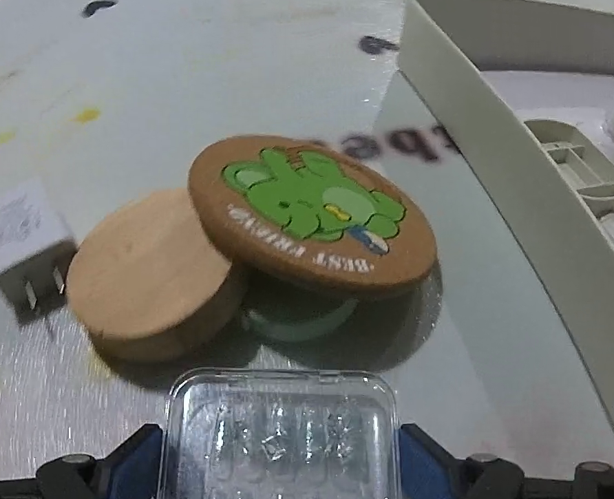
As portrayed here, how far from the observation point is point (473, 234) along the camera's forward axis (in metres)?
0.22

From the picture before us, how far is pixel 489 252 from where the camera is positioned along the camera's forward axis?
21.2 cm

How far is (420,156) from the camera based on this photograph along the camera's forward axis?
249 millimetres

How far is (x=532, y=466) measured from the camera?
0.15 meters

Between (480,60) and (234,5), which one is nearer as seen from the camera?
(480,60)

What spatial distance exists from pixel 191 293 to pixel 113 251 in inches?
1.60

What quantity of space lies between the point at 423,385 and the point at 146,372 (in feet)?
0.32

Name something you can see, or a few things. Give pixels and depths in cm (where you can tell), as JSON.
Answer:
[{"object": "white charger plug", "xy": [24, 237], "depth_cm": 17.6}, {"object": "white tray", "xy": [522, 171], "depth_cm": 20.1}, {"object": "clear plastic case", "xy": [281, 473]}, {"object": "green cartoon", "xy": [313, 219], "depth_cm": 17.7}, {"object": "plain wooden disc", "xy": [154, 281], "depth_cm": 16.2}, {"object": "pale green ring", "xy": [296, 319]}]

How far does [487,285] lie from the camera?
201 millimetres

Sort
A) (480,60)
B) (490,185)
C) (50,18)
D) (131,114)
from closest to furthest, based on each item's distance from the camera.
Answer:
(490,185) < (131,114) < (480,60) < (50,18)

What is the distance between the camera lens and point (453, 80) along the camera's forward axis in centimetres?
23.9

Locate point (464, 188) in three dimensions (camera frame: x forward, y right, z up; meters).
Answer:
(0.236, 0.075, 0.030)

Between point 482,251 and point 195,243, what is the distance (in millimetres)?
120

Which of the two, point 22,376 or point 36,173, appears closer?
point 22,376

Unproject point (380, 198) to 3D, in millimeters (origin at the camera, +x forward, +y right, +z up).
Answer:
(210, 30, 21)

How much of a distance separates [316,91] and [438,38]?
0.07 meters

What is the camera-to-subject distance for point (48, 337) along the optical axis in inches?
6.89

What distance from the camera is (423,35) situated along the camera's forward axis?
10.12 inches
